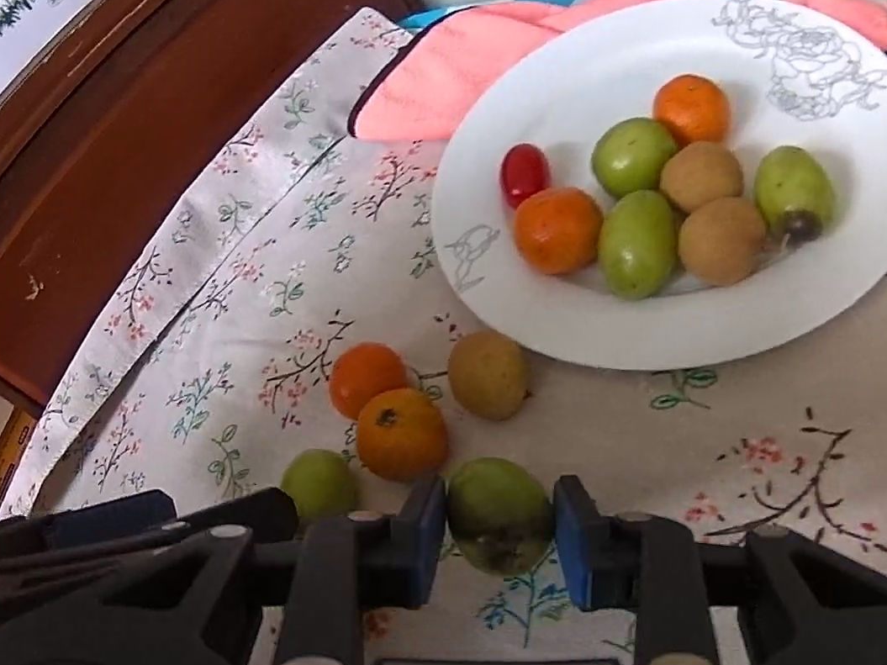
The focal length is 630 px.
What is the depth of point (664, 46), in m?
0.27
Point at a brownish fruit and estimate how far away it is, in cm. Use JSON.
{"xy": [720, 240], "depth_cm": 18.1}
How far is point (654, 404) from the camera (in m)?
0.18
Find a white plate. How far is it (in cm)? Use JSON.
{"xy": [799, 77], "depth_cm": 22.3}
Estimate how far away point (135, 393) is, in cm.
33.4
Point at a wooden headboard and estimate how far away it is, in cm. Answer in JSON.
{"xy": [57, 192], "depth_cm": 31.5}
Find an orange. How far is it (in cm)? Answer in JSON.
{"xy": [557, 225], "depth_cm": 20.7}
